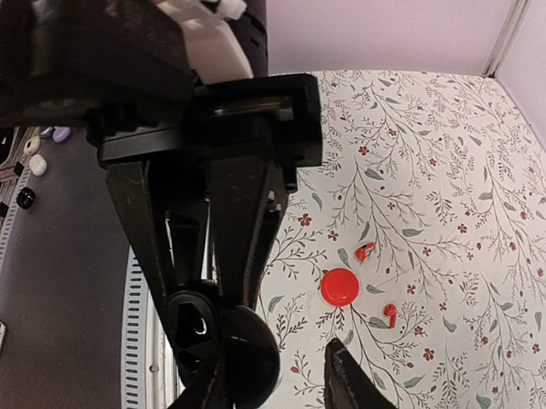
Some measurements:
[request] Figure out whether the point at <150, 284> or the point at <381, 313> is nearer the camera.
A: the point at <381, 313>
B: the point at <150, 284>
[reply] B: the point at <150, 284>
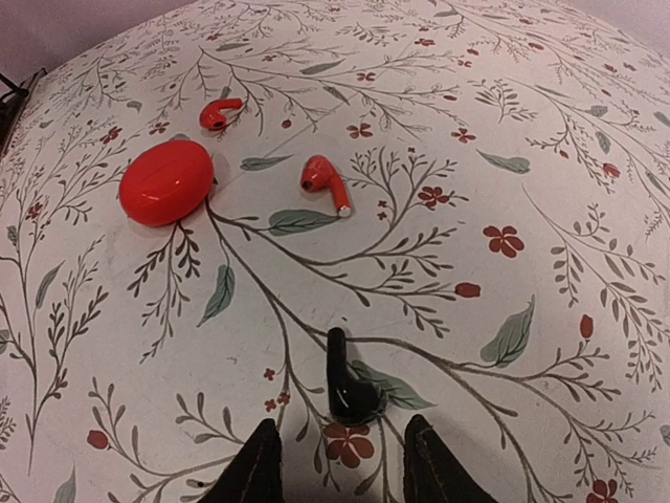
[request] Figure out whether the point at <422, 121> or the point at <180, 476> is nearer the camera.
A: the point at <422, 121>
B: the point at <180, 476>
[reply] B: the point at <180, 476>
